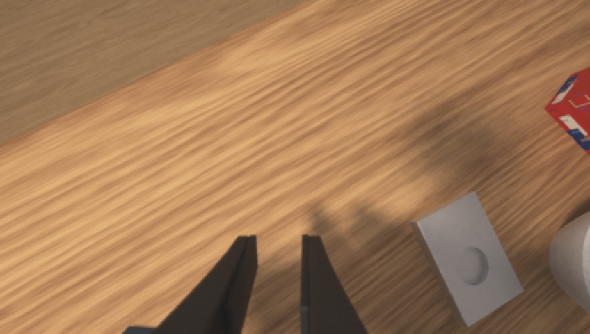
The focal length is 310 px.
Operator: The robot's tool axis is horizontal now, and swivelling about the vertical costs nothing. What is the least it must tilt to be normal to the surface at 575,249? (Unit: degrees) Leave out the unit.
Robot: 22
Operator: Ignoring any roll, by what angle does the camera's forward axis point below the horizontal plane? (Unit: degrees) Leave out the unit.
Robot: 77
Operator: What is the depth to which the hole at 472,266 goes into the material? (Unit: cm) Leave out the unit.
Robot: 0.4
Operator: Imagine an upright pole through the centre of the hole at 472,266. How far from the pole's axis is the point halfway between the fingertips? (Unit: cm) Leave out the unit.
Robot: 13.1
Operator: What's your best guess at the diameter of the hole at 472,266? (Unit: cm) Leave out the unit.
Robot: 2.3
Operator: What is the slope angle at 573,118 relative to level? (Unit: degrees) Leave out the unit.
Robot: 90
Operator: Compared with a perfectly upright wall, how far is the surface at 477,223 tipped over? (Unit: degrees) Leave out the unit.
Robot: 90
